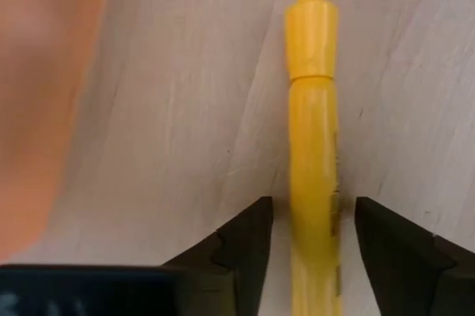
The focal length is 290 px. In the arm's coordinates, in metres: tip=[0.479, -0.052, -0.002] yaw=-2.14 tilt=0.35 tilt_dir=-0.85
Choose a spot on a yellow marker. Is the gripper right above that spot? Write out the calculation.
Yellow marker: at (313, 158)
Going straight down, the gripper lands at: (304, 210)
Error right in the picture: about 0.000 m
Error up in the picture: about 0.021 m
Picture right, in the arm's axes = (cos(yaw), sin(yaw)) = (cos(-2.14), sin(-2.14)) = (-0.539, -0.842)
Picture up, in the arm's axes = (-sin(yaw), cos(yaw)) = (0.842, -0.539)
Move = error right * picture right + error up * picture up = 0.000 * (-0.539, -0.842) + 0.021 * (0.842, -0.539) = (0.018, -0.011) m
Target = tip + move = (0.479, -0.052) + (0.018, -0.011) = (0.497, -0.063) m
Length of the move = sqrt(0.018^2 + (-0.011)^2) = 0.021 m
Lined up (within 0.02 m)? 0.021 >= 0.02, so no
